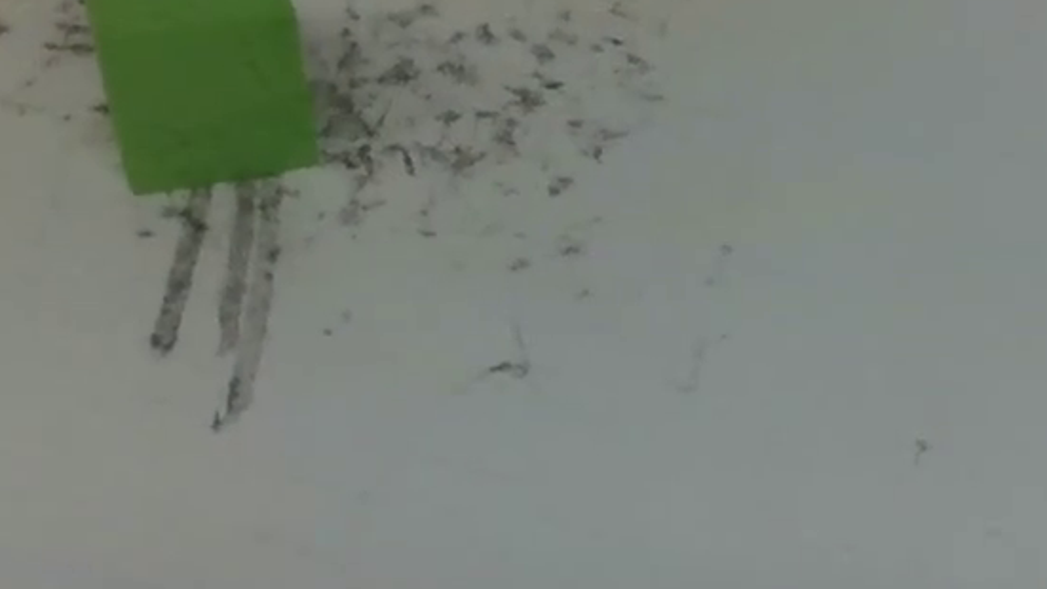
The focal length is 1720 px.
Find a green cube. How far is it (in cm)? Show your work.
Location: (196, 57)
Edge pixels: (100, 76), (301, 34)
Size in pixels = sqrt((301 - 100)**2 + (76 - 34)**2) = 205 px
True size ~ 3.4 cm
Depth = focal length * true size / size in pixels = 1720 * 3.4 / 205 = 28.5 cm
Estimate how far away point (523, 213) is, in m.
0.314
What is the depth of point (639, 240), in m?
0.311
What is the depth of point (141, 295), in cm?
29.2
